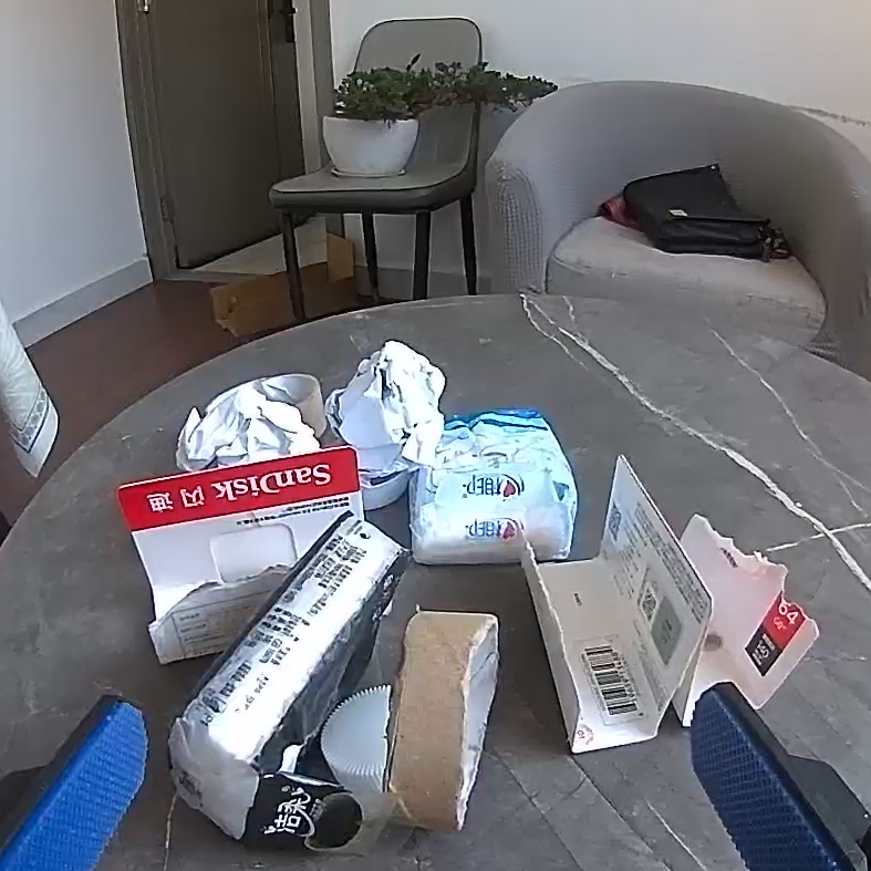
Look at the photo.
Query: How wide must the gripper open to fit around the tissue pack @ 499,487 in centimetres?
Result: 5.8 centimetres.
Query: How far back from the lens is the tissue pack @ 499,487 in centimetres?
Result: 23.8 centimetres.
